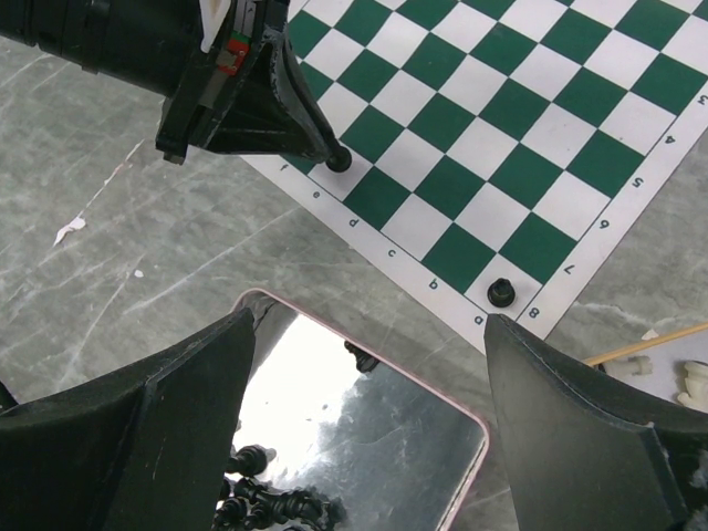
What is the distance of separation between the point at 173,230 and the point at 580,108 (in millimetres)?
318

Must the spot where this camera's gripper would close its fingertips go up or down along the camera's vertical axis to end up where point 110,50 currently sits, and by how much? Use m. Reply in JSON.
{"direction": "up", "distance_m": 0.111}

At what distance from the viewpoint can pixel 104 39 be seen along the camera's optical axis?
0.21 meters

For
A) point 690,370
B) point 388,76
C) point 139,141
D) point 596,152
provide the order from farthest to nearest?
point 139,141
point 388,76
point 596,152
point 690,370

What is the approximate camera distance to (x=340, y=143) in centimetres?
36.8

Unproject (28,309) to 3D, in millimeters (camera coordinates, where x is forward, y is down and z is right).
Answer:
(406, 36, -264)

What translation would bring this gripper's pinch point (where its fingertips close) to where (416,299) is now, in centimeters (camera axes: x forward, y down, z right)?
(17.4, 0.5, 3.8)

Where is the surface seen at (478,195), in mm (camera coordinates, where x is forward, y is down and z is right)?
(330, -49, 87)

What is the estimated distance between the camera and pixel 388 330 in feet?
1.06

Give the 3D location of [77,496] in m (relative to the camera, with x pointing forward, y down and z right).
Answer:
(0.067, 0.031, -0.037)

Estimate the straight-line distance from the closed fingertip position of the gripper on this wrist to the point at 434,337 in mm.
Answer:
175

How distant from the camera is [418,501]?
290mm

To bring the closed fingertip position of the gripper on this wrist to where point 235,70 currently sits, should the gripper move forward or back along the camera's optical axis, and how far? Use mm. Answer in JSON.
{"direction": "forward", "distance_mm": 63}

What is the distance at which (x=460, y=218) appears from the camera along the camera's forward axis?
1.078 feet

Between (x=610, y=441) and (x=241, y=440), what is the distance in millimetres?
303

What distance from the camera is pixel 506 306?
306mm

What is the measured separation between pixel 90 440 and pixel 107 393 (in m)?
0.02

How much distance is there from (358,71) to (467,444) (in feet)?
0.94

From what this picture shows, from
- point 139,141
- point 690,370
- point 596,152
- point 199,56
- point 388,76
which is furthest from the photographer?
point 139,141

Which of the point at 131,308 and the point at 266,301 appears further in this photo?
the point at 131,308

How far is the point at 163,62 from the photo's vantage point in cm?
21.9

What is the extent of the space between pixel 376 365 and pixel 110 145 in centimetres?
30.3

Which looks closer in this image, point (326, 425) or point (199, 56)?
point (199, 56)

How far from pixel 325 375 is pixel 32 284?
26.7cm

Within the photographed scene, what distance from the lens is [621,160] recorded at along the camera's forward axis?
12.20 inches

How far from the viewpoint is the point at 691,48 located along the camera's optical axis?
0.32 metres
